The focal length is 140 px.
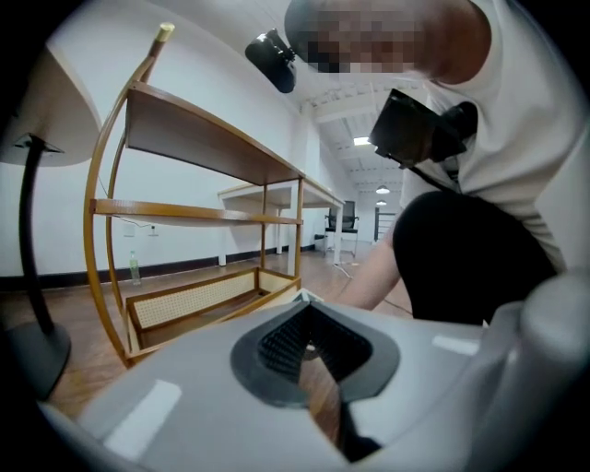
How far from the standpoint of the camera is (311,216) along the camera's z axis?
250.0cm

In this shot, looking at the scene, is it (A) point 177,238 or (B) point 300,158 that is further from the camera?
(B) point 300,158

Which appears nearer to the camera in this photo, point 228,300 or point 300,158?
point 228,300

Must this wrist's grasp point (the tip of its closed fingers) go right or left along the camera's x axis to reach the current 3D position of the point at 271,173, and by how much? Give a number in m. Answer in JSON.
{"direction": "left", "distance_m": 0.116}

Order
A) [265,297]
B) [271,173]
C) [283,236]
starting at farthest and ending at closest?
1. [283,236]
2. [271,173]
3. [265,297]

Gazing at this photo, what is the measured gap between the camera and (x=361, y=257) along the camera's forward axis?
6.391 ft

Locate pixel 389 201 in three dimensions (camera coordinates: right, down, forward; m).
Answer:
(3.553, -1.303, 4.765)

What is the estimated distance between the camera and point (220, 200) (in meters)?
1.240

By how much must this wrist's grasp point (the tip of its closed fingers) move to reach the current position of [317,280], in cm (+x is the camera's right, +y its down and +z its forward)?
(14.7, 30.9, 95.0)

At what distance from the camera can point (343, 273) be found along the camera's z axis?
1.238 m

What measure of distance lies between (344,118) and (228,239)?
3574mm

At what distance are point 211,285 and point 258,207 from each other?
4.119 feet

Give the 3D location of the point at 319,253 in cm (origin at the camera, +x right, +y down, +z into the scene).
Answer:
(34.2, 30.4, 218.1)

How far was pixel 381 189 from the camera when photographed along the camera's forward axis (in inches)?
185.30

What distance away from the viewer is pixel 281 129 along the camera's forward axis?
75.58 inches

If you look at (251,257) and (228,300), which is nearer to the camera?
(228,300)

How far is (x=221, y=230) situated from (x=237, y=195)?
17.39 inches

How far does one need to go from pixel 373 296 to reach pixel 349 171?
616.0 cm

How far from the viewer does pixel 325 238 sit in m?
2.432

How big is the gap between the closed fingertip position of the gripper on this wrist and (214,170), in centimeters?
58.9

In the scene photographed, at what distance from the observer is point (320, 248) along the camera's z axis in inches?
101.30

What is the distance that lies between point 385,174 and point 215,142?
245.31 inches

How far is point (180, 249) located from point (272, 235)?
1.168 metres

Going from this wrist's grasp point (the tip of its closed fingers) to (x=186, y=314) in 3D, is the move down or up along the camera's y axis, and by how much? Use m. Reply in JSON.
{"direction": "down", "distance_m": 0.270}

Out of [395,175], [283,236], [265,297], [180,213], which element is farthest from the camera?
[395,175]

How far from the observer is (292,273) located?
80.5 centimetres

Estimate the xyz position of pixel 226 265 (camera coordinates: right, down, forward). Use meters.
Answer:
(-0.746, 0.315, 1.340)
